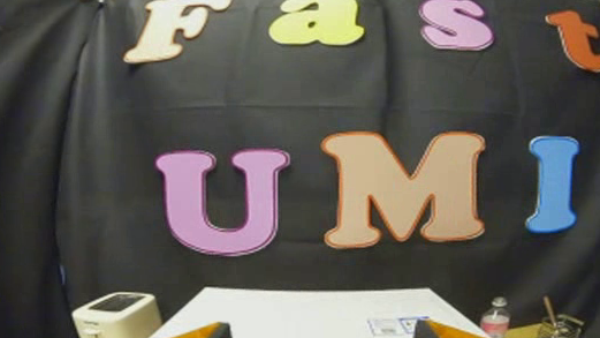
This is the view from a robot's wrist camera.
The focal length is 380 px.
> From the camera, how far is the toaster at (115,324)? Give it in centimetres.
approximately 53.5 cm
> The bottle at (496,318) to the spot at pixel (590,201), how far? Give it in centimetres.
approximately 36.6 cm
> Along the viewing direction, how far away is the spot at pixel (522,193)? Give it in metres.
approximately 0.704 m
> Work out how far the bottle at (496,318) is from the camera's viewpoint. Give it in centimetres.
approximately 57.2 cm
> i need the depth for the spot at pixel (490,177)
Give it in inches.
approximately 28.2 in
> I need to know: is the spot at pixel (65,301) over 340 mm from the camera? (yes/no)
yes
